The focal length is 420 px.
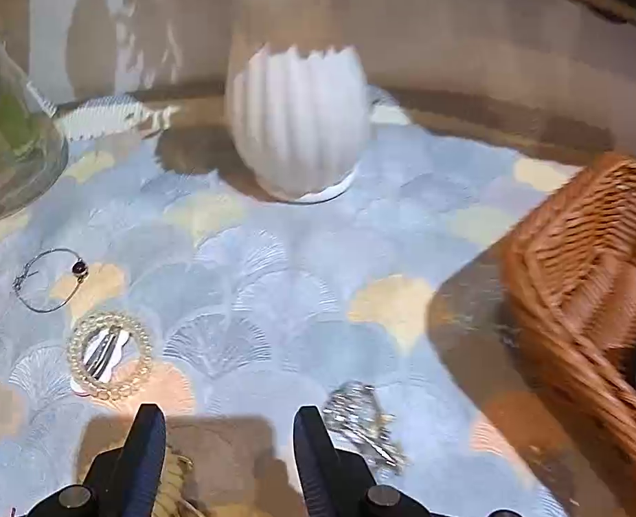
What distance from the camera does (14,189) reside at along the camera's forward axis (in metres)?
0.308

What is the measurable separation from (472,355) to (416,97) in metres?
0.228

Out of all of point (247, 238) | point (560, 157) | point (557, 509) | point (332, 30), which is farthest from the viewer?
point (560, 157)

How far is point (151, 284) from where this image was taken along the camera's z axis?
0.245m

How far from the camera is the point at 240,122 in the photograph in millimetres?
246

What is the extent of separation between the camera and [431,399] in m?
0.193

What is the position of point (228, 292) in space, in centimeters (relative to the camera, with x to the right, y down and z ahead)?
(-5.2, 2.0, 24.0)

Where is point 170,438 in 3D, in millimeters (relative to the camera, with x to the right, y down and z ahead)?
(-69, 87, 181)

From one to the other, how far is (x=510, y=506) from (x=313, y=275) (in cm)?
16.5

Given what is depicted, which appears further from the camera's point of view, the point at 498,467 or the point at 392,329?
the point at 392,329

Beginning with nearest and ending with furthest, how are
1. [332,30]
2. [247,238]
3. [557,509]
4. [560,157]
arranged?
[557,509] → [332,30] → [247,238] → [560,157]

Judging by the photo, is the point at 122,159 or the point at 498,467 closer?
the point at 498,467

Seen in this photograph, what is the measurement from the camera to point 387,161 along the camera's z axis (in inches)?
12.30

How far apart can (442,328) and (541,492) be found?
0.102 meters

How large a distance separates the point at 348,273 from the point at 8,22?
0.412 m

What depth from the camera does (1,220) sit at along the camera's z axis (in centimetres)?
30.3

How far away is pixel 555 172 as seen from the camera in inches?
12.01

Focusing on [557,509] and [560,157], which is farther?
[560,157]

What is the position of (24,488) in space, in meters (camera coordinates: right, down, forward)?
(-0.147, 0.118, 0.154)

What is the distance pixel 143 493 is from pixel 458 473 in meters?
0.145

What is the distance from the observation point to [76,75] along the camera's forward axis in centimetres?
35.3

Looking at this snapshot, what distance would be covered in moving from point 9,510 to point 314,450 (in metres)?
0.182

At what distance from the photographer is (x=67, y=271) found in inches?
10.11
